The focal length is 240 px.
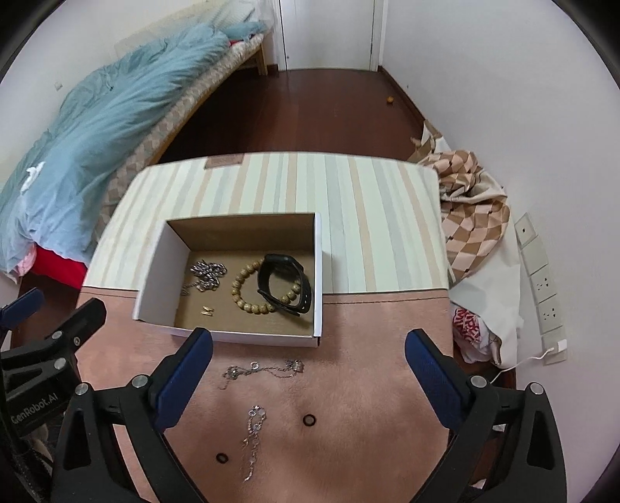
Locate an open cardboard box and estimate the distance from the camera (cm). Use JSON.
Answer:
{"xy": [153, 270], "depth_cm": 21.7}

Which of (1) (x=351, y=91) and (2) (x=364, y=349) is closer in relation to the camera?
(2) (x=364, y=349)

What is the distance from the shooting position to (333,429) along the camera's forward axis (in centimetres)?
19.9

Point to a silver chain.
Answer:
(207,272)

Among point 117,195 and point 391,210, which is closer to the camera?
point 391,210

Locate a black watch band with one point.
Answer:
(285, 282)

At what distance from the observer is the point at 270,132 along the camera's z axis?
114.9cm

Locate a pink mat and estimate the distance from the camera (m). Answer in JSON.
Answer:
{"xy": [368, 406], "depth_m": 0.208}

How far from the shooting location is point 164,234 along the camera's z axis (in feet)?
0.77

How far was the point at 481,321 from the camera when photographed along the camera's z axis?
1.543 ft

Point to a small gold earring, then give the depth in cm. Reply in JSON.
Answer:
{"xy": [208, 310], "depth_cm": 25.9}

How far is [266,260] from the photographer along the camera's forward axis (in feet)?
0.83

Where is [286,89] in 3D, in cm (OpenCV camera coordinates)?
(-16.8, -131.5, 144.9)

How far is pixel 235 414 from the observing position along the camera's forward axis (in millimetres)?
207

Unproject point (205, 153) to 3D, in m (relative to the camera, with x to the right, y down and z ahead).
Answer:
(-0.552, -0.590, 1.099)

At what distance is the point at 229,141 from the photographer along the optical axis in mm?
1131

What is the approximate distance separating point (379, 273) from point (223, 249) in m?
0.20

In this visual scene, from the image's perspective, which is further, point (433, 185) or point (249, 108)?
point (249, 108)

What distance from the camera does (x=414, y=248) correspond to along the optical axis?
288 mm

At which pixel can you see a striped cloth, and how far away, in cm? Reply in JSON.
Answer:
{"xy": [349, 216], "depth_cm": 31.4}

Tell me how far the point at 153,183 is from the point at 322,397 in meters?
0.46

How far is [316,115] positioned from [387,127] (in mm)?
419
